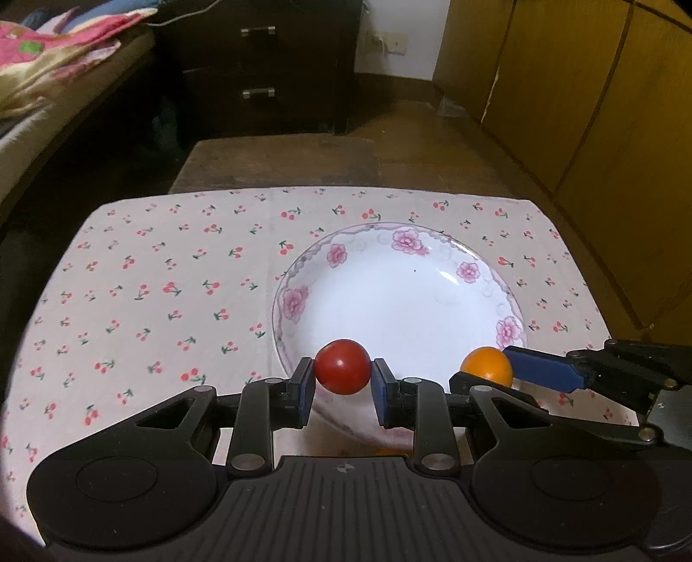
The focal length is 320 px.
range delta the dresser @ column 260, row 65 minus the plate @ column 303, row 264	48 centimeters.
depth of the cloth @ column 143, row 277	26 centimeters.
shallower of the spot at column 520, row 284 and the spot at column 98, row 404	The spot at column 98, row 404.
the spot at column 230, row 179 depth from viewpoint	37 centimeters.
the spot at column 563, row 315 distance from viewpoint	27 centimeters.
the spot at column 107, row 193 depth from viewpoint	46 centimeters.
